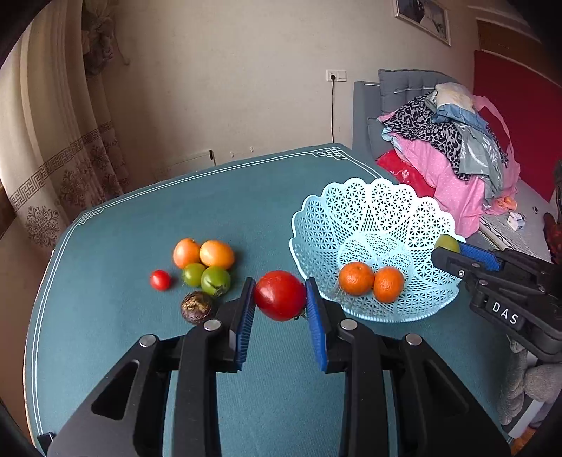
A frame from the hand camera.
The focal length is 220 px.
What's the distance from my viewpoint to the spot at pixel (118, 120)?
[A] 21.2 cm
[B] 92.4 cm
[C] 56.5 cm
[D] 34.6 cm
B
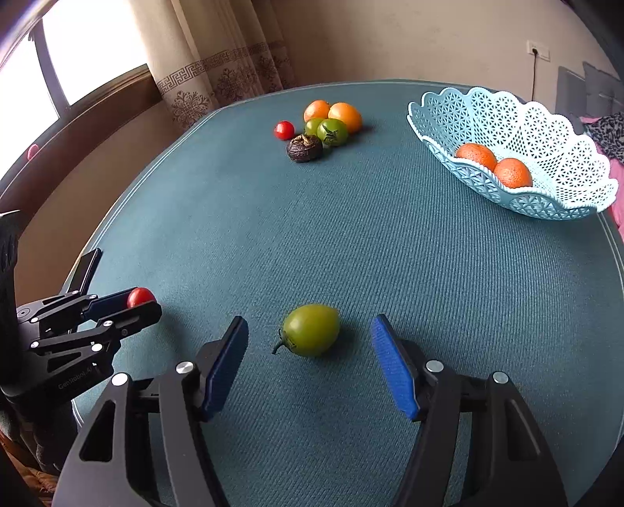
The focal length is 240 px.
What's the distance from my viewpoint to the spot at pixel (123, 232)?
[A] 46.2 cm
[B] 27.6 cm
B
